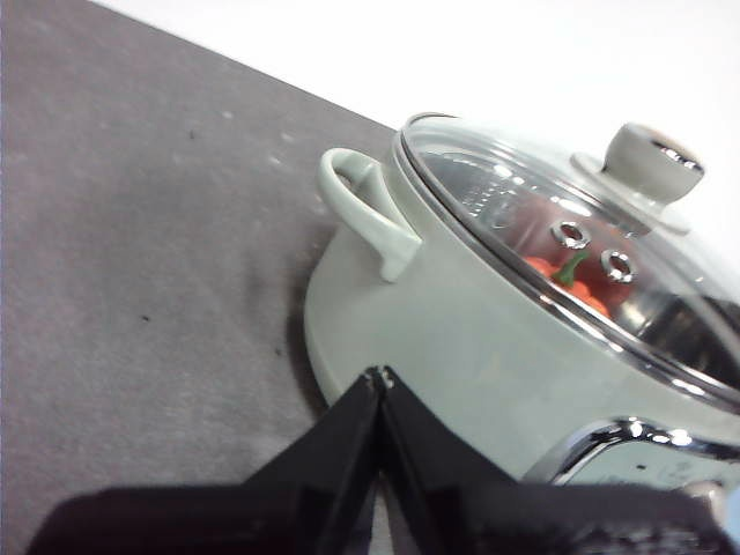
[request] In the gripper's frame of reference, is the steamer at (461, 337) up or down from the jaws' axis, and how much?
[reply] 23 millimeters down
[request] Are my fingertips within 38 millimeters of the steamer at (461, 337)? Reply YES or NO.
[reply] NO
